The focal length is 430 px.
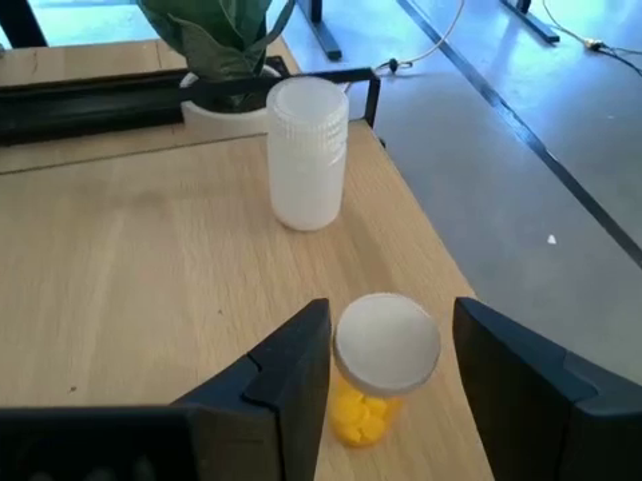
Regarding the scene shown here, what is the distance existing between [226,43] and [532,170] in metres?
1.713

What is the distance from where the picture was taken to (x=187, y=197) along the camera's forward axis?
0.697 ft

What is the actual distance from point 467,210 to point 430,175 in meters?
0.212

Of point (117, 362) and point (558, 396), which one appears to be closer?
point (558, 396)

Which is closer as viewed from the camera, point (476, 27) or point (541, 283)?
point (541, 283)

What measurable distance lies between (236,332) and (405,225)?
9.4 centimetres

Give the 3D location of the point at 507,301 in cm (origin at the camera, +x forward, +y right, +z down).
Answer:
(133.9, 60.0, 19.5)

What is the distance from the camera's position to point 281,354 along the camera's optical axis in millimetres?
75

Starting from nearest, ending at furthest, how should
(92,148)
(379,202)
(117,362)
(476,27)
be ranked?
1. (117,362)
2. (379,202)
3. (92,148)
4. (476,27)

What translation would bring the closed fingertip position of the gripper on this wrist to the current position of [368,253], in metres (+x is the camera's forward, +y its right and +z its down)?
(0.089, 0.002, -0.013)

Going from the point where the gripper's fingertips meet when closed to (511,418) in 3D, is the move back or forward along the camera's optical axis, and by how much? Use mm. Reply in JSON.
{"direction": "back", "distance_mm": 35}

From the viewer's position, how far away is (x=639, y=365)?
121.8 centimetres

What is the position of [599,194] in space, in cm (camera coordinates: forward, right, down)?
(167.2, 114.4, -19.0)

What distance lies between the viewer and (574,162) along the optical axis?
1.787 meters

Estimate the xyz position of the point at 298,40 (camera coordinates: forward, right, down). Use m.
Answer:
(2.233, -0.109, -1.028)

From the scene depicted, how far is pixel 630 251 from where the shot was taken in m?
1.492

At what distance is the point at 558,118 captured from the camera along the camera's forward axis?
1.982m

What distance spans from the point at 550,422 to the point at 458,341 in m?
0.038

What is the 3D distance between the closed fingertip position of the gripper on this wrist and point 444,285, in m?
0.088

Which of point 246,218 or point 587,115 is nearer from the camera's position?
point 246,218

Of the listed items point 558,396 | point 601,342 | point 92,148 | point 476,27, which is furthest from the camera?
point 476,27

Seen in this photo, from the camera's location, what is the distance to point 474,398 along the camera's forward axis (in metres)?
0.089

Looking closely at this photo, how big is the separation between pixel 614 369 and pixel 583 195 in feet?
2.476

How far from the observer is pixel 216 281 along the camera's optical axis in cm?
18.4

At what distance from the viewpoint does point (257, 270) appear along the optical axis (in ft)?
0.617

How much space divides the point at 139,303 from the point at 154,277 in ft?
0.042

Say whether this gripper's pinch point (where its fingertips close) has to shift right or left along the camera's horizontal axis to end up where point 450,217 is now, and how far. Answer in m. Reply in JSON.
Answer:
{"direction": "right", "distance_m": 0.454}
